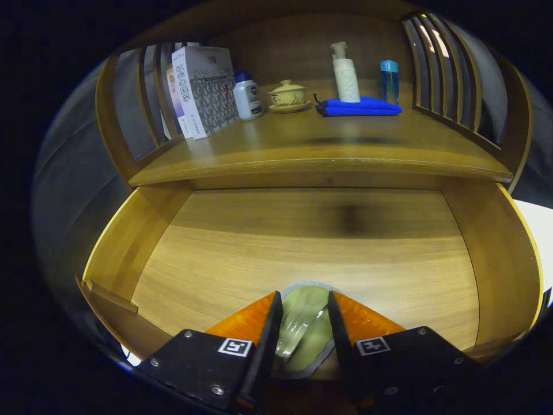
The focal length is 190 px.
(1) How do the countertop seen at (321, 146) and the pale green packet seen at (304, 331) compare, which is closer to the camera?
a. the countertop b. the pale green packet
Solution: b
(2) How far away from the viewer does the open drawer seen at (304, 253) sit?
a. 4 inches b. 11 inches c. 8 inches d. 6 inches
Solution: c
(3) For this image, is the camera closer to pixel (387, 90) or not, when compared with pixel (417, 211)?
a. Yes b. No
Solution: b
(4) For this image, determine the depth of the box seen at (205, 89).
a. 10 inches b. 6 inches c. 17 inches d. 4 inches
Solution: a
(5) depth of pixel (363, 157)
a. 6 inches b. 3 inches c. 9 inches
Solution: a
